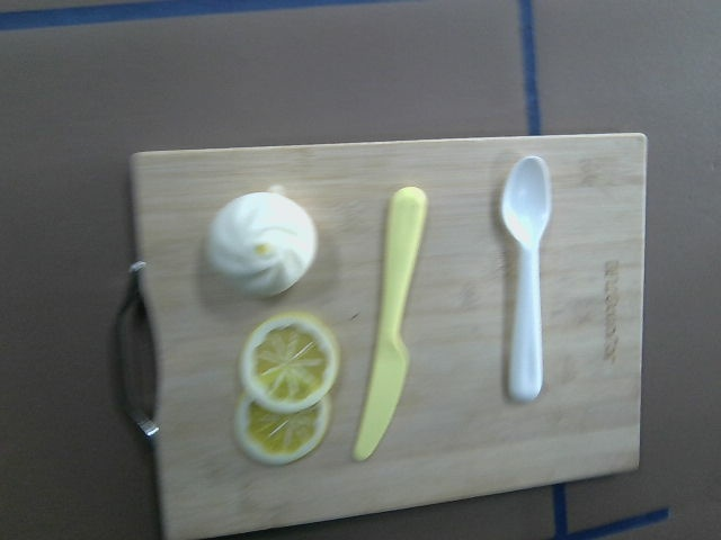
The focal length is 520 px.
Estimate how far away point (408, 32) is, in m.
0.301
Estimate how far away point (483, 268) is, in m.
0.311
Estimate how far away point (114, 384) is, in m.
0.300
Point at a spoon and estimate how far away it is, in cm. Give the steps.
Pixel: (526, 194)
Edges: (526, 158), (526, 401)
Span in the image = 401 - 158 = 243 px
True span: about 14.6 cm
Depth = focal length * true span / span in the image = 520 * 14.6 / 243 = 31.2 cm
